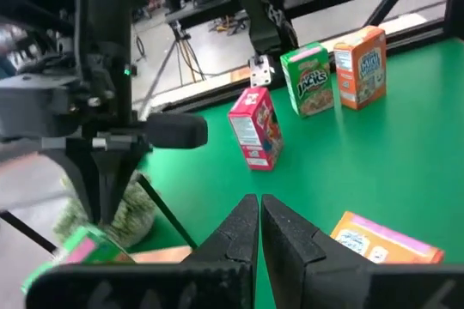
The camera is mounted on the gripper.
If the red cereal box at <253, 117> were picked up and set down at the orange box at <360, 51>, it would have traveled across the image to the right.
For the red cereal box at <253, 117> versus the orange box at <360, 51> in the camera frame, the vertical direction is down.
